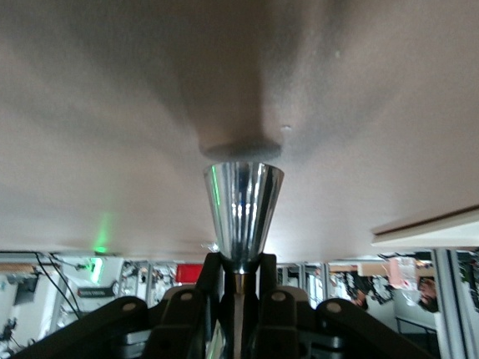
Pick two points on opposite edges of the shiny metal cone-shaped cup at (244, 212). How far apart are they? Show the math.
True size ≈ 4.8 cm
Opposite edges: (244, 162), (244, 273)
Size in the image = 273 − 162 = 111 px
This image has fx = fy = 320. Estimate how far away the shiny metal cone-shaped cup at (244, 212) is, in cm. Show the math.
Distance from the camera = focal length × true size / size in the image = 320 × 4.8 / 111 = 13.8 cm
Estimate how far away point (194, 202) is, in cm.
27.5
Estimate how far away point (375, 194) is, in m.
0.25
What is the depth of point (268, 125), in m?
0.13
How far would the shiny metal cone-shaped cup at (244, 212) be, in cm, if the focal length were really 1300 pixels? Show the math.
Distance from the camera = focal length × true size / size in the image = 1300 × 4.8 / 111 = 56.2 cm
